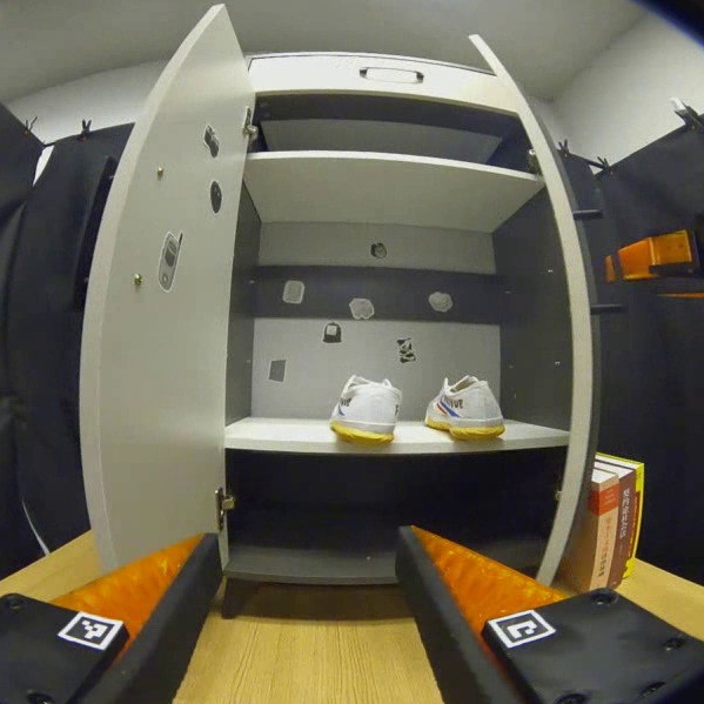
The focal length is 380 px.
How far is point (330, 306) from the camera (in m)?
0.740
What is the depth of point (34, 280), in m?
0.835
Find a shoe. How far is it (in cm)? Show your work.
Position in the image: (363, 416)
Edge pixels: (338, 404), (396, 417)
Size in pixels = √((396 - 338)² + (417 - 404)²) = 59 px
True size ≈ 7.0 cm
Distance from the camera = focal length · true size / size in pixels = 380 · 7.0 / 59 = 45.1 cm
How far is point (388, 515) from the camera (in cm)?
62.5
